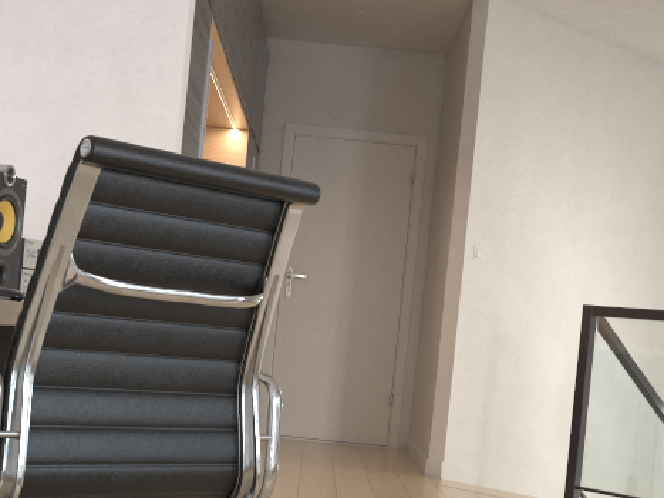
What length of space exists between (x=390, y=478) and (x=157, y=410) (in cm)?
480

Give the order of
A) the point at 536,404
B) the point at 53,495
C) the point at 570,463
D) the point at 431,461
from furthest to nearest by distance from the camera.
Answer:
the point at 536,404 → the point at 431,461 → the point at 570,463 → the point at 53,495

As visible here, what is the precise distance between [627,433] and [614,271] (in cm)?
229

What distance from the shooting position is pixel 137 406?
2.00 meters

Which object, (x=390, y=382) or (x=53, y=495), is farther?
(x=390, y=382)

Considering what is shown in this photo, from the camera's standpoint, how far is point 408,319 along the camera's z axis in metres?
8.57

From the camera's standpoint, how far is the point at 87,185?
1.81 m

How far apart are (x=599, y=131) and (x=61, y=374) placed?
6.43 metres

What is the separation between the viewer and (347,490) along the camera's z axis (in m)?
6.01

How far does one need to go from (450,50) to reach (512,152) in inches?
54.4

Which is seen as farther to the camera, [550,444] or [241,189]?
[550,444]

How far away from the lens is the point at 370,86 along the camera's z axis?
8.68m

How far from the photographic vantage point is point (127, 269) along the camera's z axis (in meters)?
1.93

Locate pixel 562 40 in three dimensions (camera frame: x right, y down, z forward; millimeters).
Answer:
(1360, -1225, 7611)

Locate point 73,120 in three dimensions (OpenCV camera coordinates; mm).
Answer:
(-825, -408, 4029)

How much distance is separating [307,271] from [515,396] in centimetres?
187

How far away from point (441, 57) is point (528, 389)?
8.15ft

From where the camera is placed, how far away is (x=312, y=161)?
8.64 m

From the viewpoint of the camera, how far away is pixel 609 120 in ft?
26.2

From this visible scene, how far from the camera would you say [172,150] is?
403 cm

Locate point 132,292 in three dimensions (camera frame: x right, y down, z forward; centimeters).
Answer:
(-30, 6, 187)

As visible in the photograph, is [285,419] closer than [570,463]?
No

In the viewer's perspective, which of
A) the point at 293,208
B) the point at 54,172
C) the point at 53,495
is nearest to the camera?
the point at 53,495
